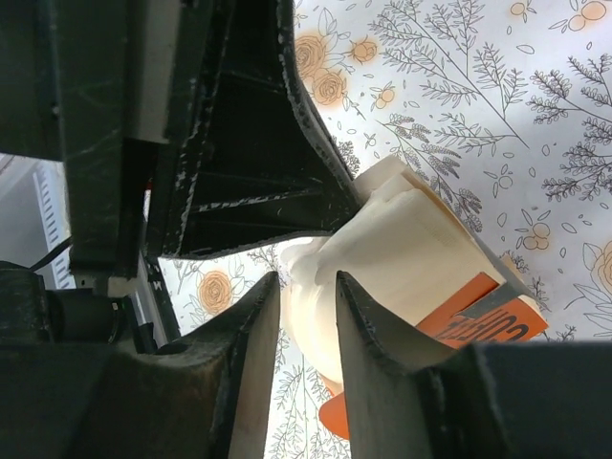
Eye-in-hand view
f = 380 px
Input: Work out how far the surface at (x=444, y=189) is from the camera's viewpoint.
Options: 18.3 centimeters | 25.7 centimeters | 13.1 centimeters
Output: 25.7 centimeters
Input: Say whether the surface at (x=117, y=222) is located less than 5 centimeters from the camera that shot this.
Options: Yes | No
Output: No
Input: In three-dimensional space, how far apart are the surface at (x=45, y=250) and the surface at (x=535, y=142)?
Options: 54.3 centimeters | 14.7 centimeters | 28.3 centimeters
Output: 54.3 centimeters
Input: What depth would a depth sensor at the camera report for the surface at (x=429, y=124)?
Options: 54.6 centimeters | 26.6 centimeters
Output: 26.6 centimeters
